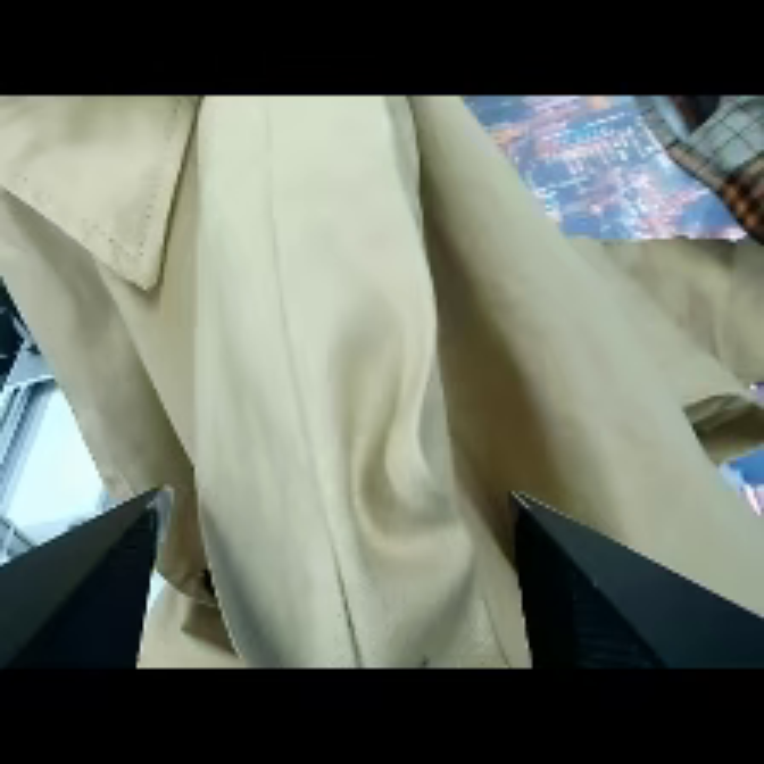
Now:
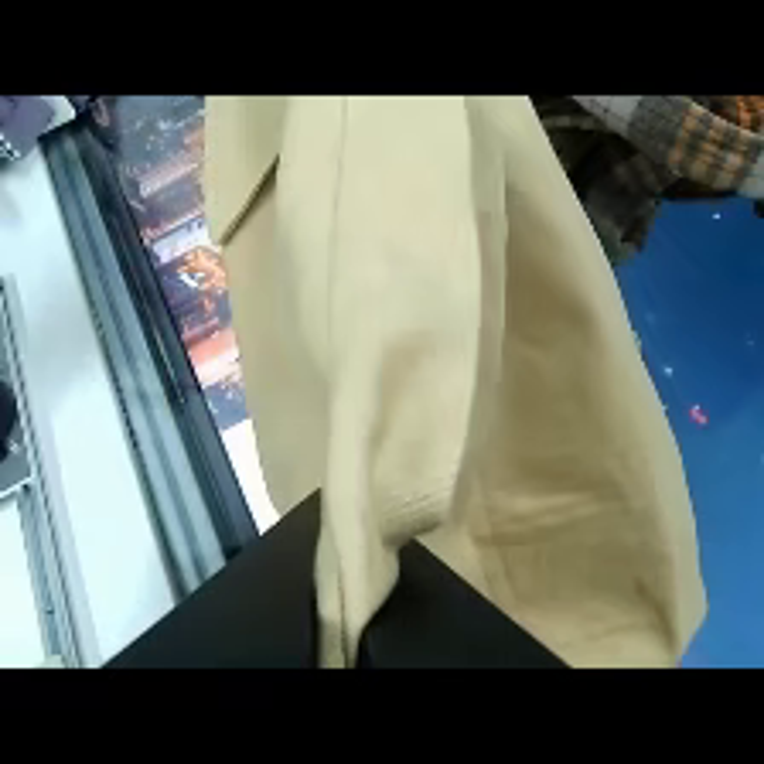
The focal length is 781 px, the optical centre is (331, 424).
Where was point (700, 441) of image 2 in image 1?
out of view
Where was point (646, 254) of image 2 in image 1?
out of view
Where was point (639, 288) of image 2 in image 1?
out of view
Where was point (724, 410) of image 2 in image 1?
out of view
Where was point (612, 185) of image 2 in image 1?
out of view
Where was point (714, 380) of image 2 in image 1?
out of view
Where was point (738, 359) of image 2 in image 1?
out of view
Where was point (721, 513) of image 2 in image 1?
out of view
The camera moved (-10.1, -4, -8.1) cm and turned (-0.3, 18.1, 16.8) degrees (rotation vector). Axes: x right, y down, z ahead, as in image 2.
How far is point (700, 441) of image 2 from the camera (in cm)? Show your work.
Match in image 1: out of view, so can't triangulate
Depth ≈ 51.9 cm
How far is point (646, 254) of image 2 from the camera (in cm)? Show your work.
Match in image 1: out of view, so can't triangulate
Depth ≈ 61.6 cm
